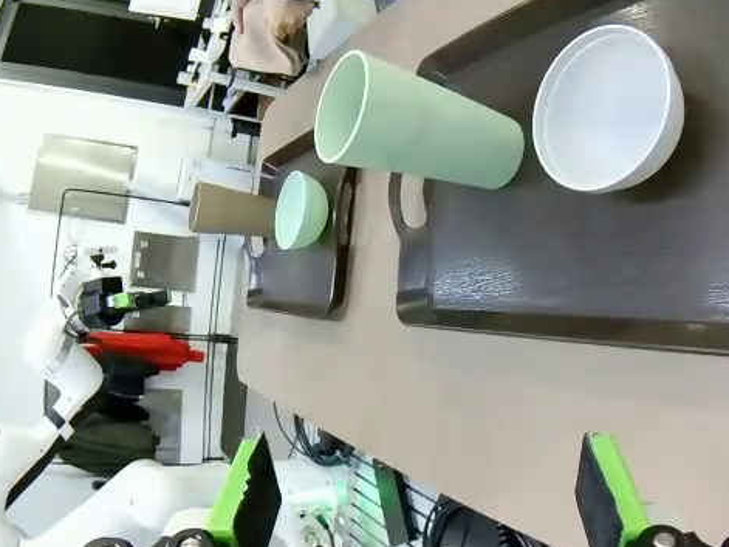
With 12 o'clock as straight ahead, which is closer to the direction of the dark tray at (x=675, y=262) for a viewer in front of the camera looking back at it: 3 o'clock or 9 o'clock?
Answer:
9 o'clock.
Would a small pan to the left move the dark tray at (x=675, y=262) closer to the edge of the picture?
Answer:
Yes.
